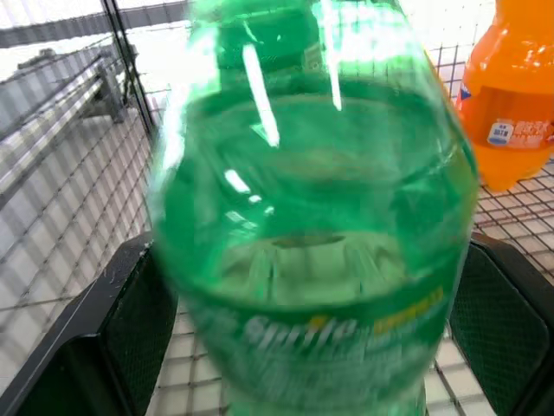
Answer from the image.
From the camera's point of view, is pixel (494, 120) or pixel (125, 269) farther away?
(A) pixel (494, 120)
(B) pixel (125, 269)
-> (A)
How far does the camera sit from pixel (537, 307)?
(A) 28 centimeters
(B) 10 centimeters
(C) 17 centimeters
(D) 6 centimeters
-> (D)
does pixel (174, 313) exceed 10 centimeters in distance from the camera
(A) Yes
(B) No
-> (B)
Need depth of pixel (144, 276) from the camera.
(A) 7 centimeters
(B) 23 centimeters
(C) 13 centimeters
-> (A)
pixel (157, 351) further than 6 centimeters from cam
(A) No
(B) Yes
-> (B)
